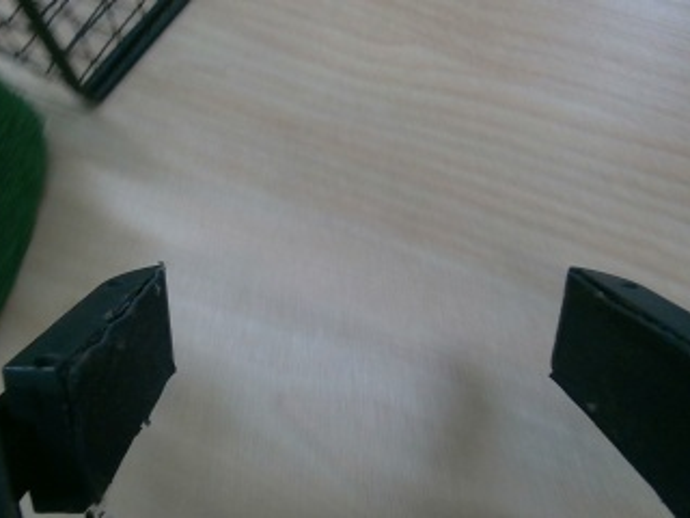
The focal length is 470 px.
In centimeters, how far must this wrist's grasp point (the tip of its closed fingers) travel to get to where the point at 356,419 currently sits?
3.4

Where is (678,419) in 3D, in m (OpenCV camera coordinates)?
(0.048, 0.023, 0.070)

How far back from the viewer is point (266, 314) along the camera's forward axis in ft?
0.416

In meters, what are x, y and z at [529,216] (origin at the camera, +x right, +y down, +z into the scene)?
(0.056, -0.013, 0.146)

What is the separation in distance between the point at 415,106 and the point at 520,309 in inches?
2.95

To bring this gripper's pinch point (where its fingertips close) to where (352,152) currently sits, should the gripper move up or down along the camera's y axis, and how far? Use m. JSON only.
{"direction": "up", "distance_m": 0.040}

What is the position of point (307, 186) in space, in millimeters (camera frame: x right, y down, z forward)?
(-12, -22, 144)

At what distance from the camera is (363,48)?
0.552ft

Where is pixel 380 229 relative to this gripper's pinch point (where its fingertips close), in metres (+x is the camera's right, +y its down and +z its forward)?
(0.008, -0.015, 0.027)

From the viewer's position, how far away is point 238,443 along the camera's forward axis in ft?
0.371

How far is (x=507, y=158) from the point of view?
0.154m

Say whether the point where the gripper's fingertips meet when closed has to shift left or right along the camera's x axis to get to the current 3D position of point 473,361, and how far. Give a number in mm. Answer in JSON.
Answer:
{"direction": "right", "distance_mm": 31}

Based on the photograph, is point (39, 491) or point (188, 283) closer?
point (39, 491)

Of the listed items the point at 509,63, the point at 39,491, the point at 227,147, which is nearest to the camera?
the point at 39,491

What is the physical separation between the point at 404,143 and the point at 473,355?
70 millimetres

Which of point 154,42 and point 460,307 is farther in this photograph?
point 154,42

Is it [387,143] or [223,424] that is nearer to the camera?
[223,424]

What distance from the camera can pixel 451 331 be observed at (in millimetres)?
130

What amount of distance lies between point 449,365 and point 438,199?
0.051 metres

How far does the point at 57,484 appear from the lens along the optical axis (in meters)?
0.061

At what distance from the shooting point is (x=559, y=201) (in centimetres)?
15.0

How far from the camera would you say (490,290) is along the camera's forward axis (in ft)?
0.445

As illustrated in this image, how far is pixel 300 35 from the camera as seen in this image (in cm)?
16.8

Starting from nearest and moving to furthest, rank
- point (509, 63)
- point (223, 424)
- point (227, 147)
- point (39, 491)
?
point (39, 491)
point (223, 424)
point (227, 147)
point (509, 63)

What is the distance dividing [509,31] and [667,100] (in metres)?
0.060

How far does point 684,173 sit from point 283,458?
0.506 feet

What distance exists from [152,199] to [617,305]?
12.1cm
